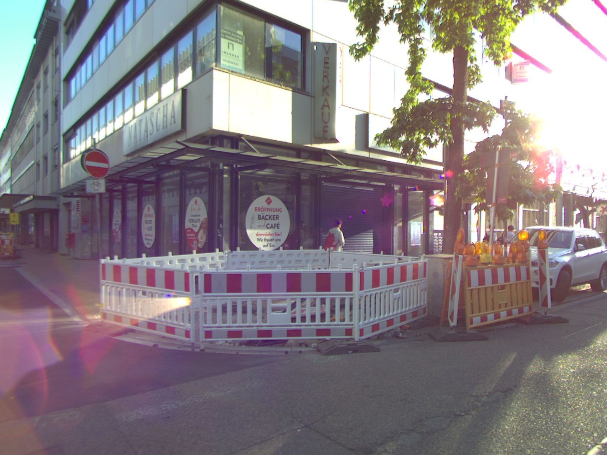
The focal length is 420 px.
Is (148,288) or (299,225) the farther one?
(299,225)

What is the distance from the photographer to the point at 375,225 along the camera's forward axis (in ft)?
44.5

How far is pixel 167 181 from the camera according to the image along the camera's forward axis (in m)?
13.1

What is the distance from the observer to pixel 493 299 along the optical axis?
21.9 ft

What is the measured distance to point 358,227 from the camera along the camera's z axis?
13.1 m

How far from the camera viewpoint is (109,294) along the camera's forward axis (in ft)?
21.6

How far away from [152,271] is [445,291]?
4.71 m

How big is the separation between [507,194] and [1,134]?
219ft

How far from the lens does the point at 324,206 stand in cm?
1222

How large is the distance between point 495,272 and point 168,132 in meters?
8.60

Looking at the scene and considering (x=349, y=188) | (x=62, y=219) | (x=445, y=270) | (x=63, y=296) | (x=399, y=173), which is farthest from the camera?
(x=62, y=219)

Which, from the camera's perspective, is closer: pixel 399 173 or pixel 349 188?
pixel 399 173

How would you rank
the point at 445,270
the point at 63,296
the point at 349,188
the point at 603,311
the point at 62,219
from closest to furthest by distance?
the point at 445,270, the point at 603,311, the point at 63,296, the point at 349,188, the point at 62,219

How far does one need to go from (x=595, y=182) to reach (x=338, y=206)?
21.2 meters

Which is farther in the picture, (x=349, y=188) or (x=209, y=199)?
(x=349, y=188)

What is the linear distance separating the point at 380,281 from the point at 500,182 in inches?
114

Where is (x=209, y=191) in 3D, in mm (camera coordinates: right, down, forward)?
(-2303, -846, 10265)

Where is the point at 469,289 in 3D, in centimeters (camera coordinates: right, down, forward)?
(254, 92, 632)

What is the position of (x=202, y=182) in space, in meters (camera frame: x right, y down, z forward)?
(-2.61, -1.12, 10.78)

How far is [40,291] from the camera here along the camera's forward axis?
10944mm

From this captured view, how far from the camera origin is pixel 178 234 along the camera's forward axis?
11.9 m

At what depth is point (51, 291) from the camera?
10899mm

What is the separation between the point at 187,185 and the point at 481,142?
30.9 ft
